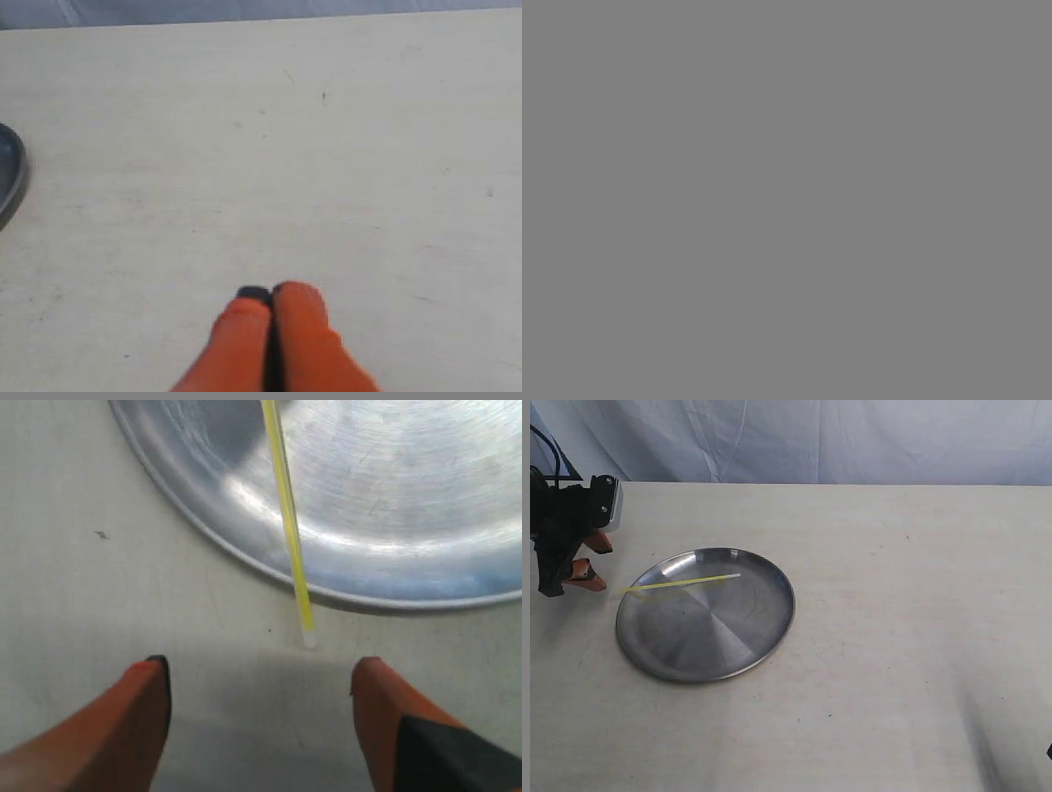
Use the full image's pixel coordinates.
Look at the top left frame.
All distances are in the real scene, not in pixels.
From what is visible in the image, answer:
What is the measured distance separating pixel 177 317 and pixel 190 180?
129mm

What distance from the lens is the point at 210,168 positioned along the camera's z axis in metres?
0.451

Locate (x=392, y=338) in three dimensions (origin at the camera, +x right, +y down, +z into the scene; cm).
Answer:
(6.8, 7.4, 31.0)

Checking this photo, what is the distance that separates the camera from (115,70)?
0.606 meters

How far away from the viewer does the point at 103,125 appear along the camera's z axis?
523 mm

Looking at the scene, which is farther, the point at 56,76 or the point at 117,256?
the point at 56,76

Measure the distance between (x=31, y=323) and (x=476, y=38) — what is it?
44.8cm

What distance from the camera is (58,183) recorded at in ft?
1.523

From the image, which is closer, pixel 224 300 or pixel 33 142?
pixel 224 300

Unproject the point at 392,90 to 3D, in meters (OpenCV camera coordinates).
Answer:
(0.112, -0.090, 0.500)

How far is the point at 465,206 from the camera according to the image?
37.6 cm

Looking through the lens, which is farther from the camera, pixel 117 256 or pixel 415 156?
pixel 415 156

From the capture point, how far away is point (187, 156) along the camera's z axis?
466mm

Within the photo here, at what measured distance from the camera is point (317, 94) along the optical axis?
51.3 cm

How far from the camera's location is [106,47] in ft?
2.149

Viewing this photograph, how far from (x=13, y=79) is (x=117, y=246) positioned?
12.55 inches

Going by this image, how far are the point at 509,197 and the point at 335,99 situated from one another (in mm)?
179
